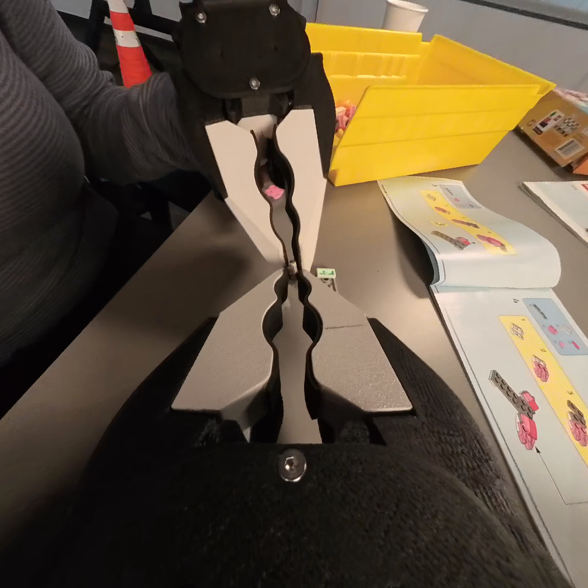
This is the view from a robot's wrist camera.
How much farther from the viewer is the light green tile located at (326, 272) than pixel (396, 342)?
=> Approx. 12.5 cm.
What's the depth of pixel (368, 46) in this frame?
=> Approx. 36.1 cm.
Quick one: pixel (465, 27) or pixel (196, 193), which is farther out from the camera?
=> Pixel (465, 27).
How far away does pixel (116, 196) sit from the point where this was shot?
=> Approx. 37.7 cm.
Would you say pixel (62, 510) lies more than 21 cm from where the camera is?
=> No.
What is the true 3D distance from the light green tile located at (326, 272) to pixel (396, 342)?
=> Approx. 13.0 cm.
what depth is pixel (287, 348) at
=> Approx. 17.5 cm.
